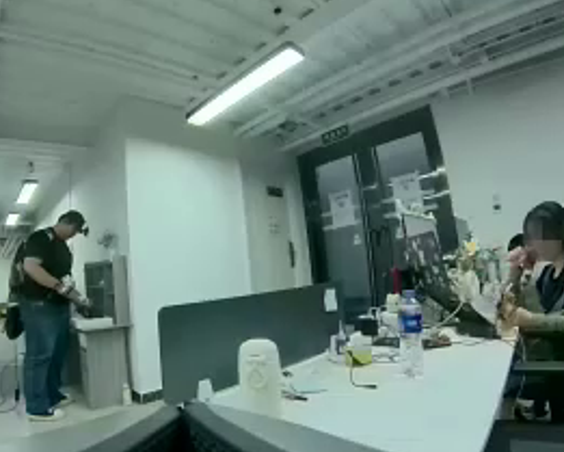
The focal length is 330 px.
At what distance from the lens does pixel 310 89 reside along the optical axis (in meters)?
3.208

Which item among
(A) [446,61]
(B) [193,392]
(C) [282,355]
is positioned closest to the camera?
(B) [193,392]

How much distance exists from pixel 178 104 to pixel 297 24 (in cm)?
152.3

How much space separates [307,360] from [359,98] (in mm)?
3446

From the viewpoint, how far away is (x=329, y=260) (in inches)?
176.05

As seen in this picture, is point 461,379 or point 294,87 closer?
point 461,379

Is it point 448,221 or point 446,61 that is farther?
point 448,221

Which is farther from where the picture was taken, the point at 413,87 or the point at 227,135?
the point at 227,135

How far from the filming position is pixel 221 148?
3.673m

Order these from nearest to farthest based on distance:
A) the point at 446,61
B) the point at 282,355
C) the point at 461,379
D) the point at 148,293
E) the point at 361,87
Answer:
the point at 461,379, the point at 282,355, the point at 148,293, the point at 446,61, the point at 361,87

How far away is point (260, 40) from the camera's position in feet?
8.433

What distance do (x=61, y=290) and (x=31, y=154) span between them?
2.141 metres

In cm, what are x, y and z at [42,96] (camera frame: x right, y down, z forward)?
(-217.5, -130.0, 244.1)

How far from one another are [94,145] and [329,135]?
8.675 feet

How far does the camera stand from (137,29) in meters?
2.082

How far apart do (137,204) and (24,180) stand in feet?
8.123

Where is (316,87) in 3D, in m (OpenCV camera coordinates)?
(0.371, -1.331, 3.164)

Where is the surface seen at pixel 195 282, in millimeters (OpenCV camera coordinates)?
(-814, 542, 3038)

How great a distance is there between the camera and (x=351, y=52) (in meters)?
2.939

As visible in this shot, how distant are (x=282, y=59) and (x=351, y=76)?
3.818 ft

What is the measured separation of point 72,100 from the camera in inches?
105.06

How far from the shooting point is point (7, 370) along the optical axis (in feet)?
7.540

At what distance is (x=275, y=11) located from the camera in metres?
2.272
